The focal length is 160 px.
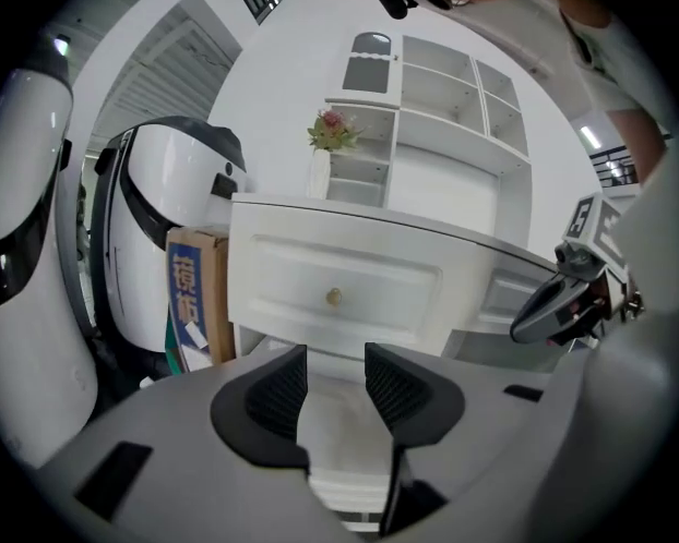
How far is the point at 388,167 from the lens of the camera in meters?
0.517

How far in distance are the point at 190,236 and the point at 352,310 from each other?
0.317m

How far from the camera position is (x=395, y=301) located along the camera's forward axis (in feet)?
0.749

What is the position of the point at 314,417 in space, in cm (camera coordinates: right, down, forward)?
(-5.7, 34.5, 31.4)

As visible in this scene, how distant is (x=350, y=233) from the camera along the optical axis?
21.6 cm

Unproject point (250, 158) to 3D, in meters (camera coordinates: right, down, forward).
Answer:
(-0.520, -0.663, 0.782)

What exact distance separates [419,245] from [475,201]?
86.0 cm

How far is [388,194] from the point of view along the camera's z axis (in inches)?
21.04

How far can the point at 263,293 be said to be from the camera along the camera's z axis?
0.251 metres

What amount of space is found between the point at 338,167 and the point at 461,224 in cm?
67.6

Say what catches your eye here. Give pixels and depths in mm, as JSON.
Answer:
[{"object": "small knob", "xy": [335, 299], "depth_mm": 234}]

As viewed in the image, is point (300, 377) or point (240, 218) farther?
point (240, 218)

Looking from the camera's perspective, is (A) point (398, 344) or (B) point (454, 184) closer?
(A) point (398, 344)

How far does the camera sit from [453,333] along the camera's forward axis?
0.823 ft

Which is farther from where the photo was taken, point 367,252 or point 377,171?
point 377,171

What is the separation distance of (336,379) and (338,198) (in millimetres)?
751

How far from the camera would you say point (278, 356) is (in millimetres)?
79

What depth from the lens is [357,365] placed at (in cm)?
26.8
